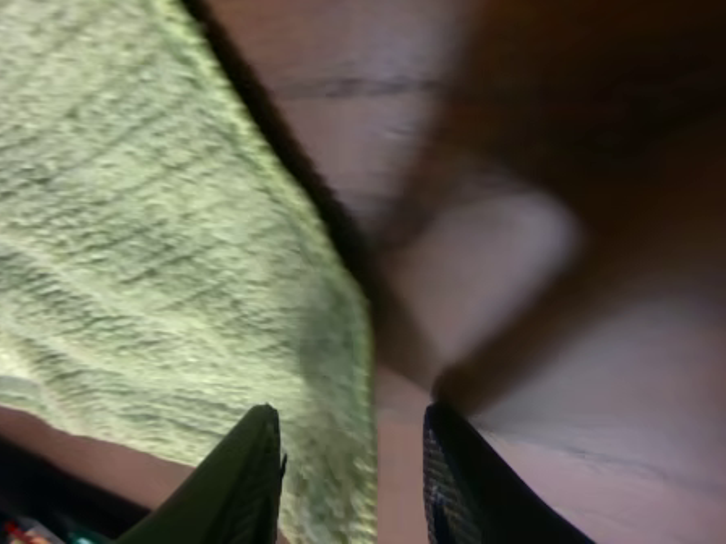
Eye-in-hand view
Q: Need depth of the green cloth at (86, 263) from the camera.
[A] 73.2cm
[B] 38.9cm
[C] 20.7cm
[D] 11.0cm
A: [D]
Q: Is the green cloth leftward or rightward of the gripper?
[A] right
[B] left
A: [B]
Q: Find the gripper-frame vertical offset from the pointing axis to the green cloth.
[A] up: 2.3cm
[B] down: 2.3cm
A: [A]
